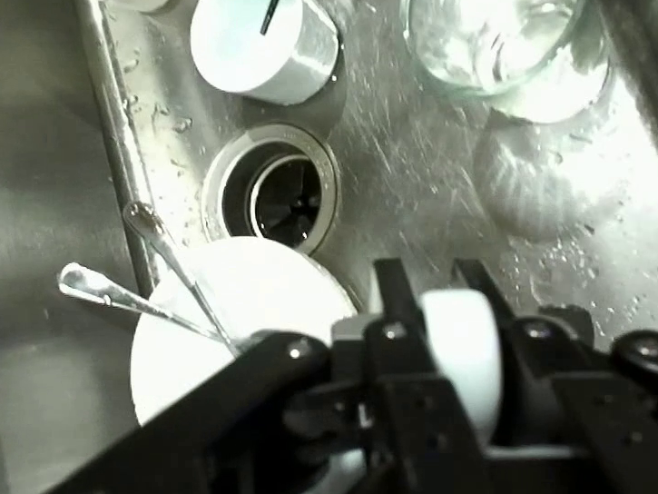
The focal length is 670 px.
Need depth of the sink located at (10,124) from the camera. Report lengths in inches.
18.6 inches
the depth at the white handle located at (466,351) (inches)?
5.1 inches
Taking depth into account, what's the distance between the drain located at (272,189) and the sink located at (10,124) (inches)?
7.6 inches
